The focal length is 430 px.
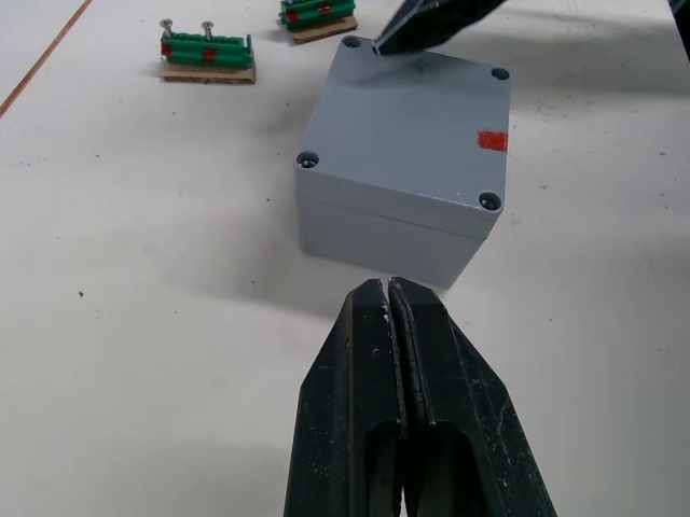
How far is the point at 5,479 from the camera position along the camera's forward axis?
138 millimetres

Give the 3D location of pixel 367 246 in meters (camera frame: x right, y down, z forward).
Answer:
(0.008, -0.004, 0.168)

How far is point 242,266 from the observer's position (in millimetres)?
179

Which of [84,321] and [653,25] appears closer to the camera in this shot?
[84,321]

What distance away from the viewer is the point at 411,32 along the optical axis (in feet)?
0.525

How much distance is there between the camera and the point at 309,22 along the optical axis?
9.93 inches

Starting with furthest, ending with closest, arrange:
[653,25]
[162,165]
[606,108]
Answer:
1. [653,25]
2. [606,108]
3. [162,165]

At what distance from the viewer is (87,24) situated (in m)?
0.251

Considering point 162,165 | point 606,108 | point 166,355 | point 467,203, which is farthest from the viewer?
point 606,108

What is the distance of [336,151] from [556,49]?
0.693 feet

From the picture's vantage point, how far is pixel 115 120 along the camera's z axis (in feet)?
0.705

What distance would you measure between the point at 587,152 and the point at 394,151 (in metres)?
0.141

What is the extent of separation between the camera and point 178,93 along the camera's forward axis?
22.7 centimetres

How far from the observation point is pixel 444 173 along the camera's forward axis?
141mm

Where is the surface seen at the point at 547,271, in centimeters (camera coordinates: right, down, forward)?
(8.9, 0.7, 18.7)

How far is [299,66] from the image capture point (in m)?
0.243

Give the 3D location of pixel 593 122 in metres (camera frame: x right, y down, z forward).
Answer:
(0.141, -0.077, 0.238)

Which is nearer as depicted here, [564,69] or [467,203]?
[467,203]

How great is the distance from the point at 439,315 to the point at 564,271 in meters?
0.139

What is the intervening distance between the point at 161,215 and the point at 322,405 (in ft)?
0.503

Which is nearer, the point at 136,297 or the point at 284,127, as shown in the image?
the point at 136,297

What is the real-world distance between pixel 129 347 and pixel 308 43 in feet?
0.652

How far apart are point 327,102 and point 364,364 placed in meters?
0.115
